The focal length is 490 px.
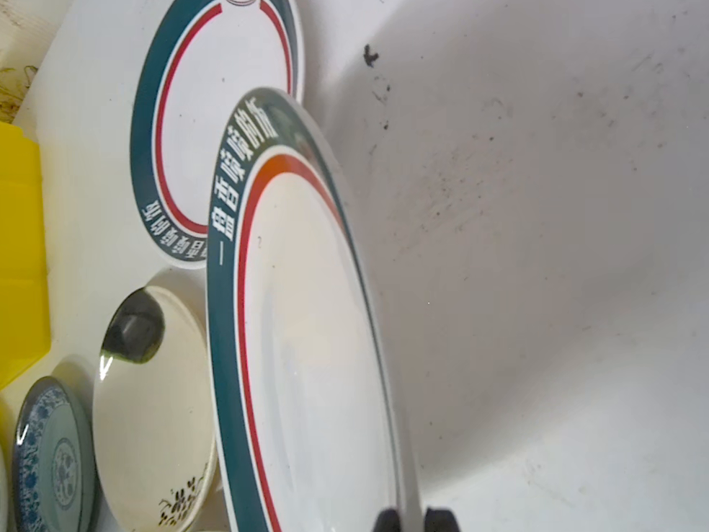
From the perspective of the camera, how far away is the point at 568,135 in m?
0.175

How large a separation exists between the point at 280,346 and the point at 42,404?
380 millimetres

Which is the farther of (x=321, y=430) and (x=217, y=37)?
(x=217, y=37)

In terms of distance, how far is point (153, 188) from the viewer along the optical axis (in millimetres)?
360

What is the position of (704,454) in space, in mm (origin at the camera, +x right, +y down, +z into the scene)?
(110, 55, 141)

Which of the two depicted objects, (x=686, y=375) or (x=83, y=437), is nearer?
(x=686, y=375)

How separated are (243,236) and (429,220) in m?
0.079

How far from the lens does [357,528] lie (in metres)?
0.148

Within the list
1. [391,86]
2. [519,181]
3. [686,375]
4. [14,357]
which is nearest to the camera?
[686,375]

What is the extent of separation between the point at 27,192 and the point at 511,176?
1.665 ft

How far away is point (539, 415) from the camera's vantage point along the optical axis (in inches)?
6.95

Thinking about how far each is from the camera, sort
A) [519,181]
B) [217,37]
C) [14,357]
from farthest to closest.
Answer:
[14,357] → [217,37] → [519,181]

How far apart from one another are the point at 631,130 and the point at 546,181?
34 millimetres

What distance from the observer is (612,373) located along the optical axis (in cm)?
16.0

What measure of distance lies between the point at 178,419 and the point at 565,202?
279 millimetres

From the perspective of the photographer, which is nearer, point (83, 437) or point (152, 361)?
point (152, 361)

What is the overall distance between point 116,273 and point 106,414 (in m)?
0.103

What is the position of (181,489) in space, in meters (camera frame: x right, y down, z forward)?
(-0.108, 0.134, 0.327)

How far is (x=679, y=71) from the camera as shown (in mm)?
151

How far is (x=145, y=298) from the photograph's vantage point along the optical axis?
0.348m

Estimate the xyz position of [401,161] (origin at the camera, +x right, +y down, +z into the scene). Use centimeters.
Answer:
(2.4, -4.6, 22.7)

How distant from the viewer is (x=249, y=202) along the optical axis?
187mm

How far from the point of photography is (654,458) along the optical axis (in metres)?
0.150
